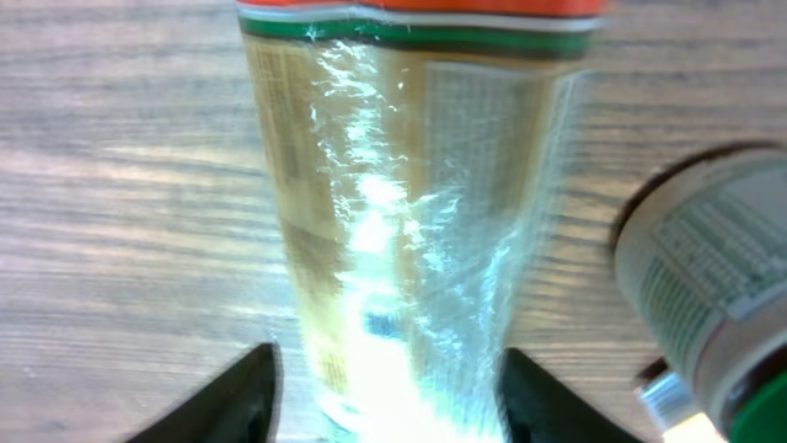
The distance separating the green cap from the fingertips is 7.7cm.
